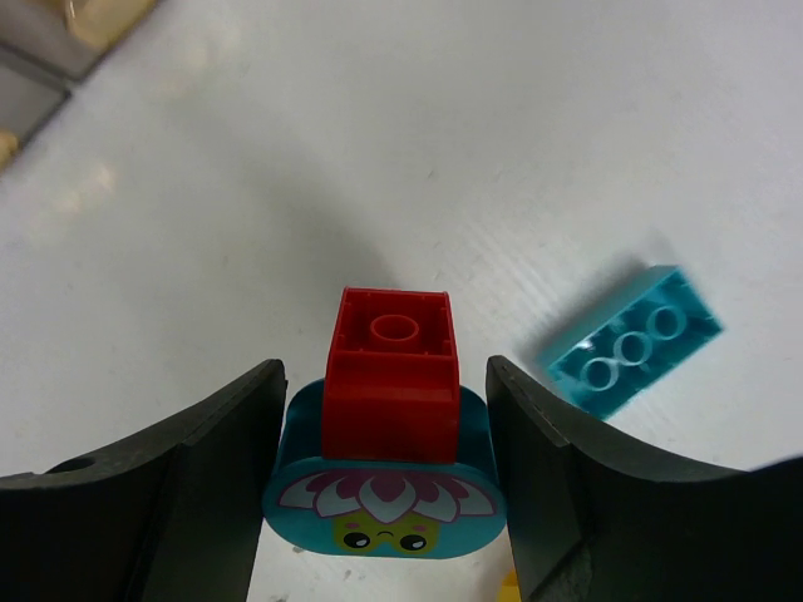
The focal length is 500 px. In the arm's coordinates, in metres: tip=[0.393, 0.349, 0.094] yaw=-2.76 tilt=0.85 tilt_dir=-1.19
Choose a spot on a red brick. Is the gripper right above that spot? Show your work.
Red brick: at (392, 370)
Where the gripper would land: (386, 368)
Error right in the image ≈ 0.003 m
Error up in the image ≈ 0.004 m
Image right, in the arm's axes = (cos(yaw), sin(yaw)) = (cos(-2.76), sin(-2.76)) = (-0.928, -0.372)
Image up, in the arm's axes = (-sin(yaw), cos(yaw)) = (0.372, -0.928)
Move = error right × image right + error up × image up = 0.003 × (-0.928, -0.372) + 0.004 × (0.372, -0.928) = (-0.001, -0.005) m
Target = tip + move = (0.393, 0.349) + (-0.001, -0.005) = (0.392, 0.344) m
Length of the move = √((-0.001)² + (-0.005)²) = 0.005 m
Lined up (within 0.02 m)? 0.005 < 0.02, so yes
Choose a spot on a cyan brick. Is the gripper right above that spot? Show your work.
Cyan brick: at (634, 341)
Where the gripper would land: (386, 368)
Error right in the image ≈ 0.094 m
Error up in the image ≈ 0.002 m
Image right, in the arm's axes = (cos(yaw), sin(yaw)) = (cos(-2.76), sin(-2.76)) = (-0.928, -0.372)
Image up, in the arm's axes = (-sin(yaw), cos(yaw)) = (0.372, -0.928)
Move = error right × image right + error up × image up = 0.094 × (-0.928, -0.372) + 0.002 × (0.372, -0.928) = (-0.086, -0.037) m
Target = tip + move = (0.393, 0.349) + (-0.086, -0.037) = (0.307, 0.312) m
Length of the move = √((-0.086)² + (-0.037)²) = 0.094 m
Lined up (within 0.02 m)? 0.094 ≥ 0.02, so no
